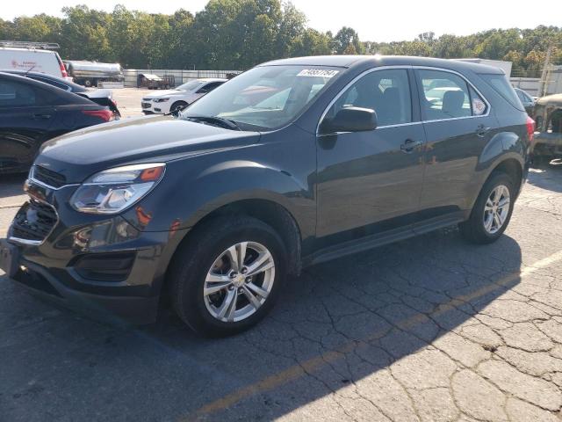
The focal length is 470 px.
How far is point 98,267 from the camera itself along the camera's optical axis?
269 cm

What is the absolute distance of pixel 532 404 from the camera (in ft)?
8.73

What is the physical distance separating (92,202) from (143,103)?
15672 millimetres

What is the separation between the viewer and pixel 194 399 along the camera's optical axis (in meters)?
2.57

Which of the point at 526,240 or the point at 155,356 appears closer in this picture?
the point at 155,356

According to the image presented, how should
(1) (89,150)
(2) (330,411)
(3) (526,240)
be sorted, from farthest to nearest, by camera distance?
(3) (526,240) > (1) (89,150) > (2) (330,411)

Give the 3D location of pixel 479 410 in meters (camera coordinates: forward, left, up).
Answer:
(2.60, -1.09, -1.09)

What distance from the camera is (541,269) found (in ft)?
15.0

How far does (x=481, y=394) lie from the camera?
2732 mm

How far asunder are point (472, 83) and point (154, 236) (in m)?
3.64

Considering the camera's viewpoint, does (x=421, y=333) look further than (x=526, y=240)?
No

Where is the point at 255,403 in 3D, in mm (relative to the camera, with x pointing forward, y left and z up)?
(2561, 140, -1043)

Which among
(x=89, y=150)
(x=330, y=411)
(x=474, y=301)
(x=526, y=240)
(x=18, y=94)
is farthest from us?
(x=18, y=94)

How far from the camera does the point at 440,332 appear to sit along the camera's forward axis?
337 centimetres

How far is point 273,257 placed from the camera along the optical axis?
10.6 ft

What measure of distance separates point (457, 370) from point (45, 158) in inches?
117

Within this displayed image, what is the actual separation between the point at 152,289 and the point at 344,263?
2246 mm

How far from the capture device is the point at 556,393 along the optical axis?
277cm

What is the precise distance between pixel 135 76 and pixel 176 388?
186 ft

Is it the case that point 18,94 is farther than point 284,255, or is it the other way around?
point 18,94

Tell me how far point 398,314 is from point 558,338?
1106 mm

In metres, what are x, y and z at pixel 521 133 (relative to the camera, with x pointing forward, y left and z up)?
(5.09, -2.59, 0.84)

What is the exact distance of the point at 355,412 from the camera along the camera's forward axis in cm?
254
